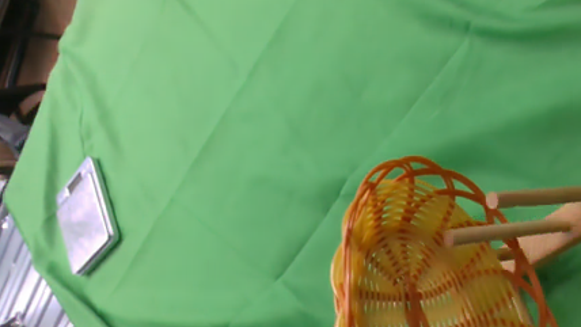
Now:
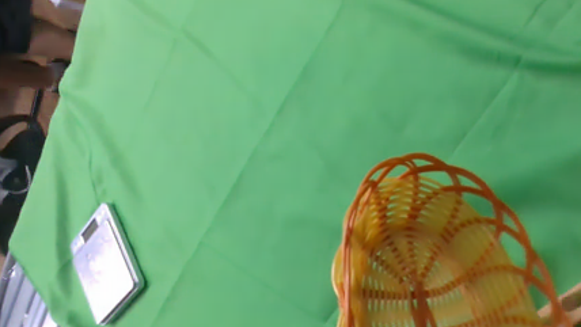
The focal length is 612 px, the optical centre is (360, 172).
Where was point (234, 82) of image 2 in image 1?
[213, 43]
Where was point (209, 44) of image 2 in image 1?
[195, 5]
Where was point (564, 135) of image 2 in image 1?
[505, 100]
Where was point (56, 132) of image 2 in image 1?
[53, 87]
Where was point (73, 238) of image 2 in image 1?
[60, 190]
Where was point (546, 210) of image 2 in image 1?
[484, 175]
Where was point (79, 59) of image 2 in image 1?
[79, 17]
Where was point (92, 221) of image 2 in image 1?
[78, 175]
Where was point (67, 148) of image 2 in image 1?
[61, 104]
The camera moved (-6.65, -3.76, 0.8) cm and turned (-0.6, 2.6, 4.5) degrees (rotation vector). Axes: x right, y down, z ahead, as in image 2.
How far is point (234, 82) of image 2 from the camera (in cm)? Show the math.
In image 1: (213, 43)
Lens distortion: small
With the camera's turn undone = (213, 43) rotated by (0.6, -2.6, -4.5) degrees = (173, 48)
Shift in x = 173 − 234 = -61 px
Pixels from centre = 173 − 360 = -187 px
Depth = (focal length × move right − pixels from centre × move ahead) / shift = (612 × (-6.65) − (-187) × 0.8) / (-61) = (-4069.8 − (-149.6)) / (-61) = -3920.2 / (-61) = 64.3 cm
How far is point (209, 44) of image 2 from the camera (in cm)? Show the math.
In image 1: (195, 5)
Lens distortion: small
With the camera's turn undone = (195, 5) rotated by (0.6, -2.6, -4.5) degrees = (151, 11)
Shift in x = 151 − 209 = -58 px
Pixels from centre = 151 − 360 = -209 px
Depth = (focal length × move right − pixels from centre × move ahead) / shift = (612 × (-6.65) − (-209) × 0.8) / (-58) = (-4069.8 − (-167.2)) / (-58) = -3902.6 / (-58) = 67.3 cm
